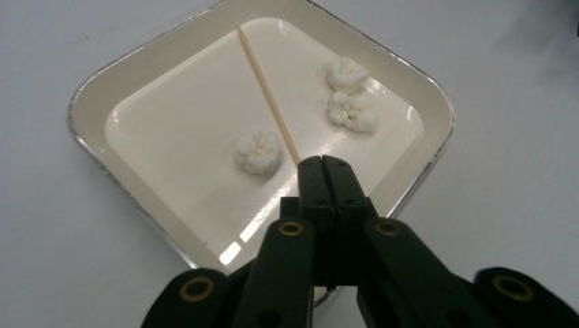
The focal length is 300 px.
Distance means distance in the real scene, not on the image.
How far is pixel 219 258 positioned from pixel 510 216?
0.145 m

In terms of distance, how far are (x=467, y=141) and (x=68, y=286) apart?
0.681ft

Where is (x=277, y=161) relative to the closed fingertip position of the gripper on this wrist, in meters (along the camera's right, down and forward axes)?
(-0.015, -0.009, 0.033)

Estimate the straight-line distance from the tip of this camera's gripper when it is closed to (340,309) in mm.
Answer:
56

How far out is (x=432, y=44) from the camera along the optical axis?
0.204m

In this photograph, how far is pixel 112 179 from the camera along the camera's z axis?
0.401 ft

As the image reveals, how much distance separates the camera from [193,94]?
0.544ft

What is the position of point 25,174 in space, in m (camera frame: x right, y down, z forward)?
(-0.126, 0.005, 0.140)

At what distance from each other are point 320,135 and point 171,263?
95mm

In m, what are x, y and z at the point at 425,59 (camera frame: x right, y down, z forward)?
(0.090, -0.070, 0.197)

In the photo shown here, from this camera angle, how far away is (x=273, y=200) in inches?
5.58

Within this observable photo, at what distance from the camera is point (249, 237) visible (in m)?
0.133

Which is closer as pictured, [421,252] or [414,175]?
[421,252]

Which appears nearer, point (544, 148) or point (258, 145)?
point (258, 145)

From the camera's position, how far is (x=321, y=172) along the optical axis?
9.7 centimetres

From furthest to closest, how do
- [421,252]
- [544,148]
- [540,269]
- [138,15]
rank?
[138,15] → [544,148] → [540,269] → [421,252]

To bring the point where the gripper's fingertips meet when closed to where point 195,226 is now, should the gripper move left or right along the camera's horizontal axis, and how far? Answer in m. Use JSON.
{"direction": "left", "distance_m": 0.052}

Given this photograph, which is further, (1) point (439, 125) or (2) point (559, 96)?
(2) point (559, 96)

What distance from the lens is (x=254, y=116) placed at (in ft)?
0.533

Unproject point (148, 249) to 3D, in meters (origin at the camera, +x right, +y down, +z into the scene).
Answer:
(-0.062, 0.037, 0.129)

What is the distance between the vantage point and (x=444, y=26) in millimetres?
214

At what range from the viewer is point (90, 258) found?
0.410 feet

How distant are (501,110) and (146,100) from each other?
0.210 m

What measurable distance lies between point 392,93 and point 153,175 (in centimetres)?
14.0

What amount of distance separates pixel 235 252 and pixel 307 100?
0.301 feet

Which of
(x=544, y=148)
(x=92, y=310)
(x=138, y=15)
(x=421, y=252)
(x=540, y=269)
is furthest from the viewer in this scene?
(x=138, y=15)

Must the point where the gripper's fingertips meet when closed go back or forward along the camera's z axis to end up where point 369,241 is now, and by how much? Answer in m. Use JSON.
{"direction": "back", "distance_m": 0.046}
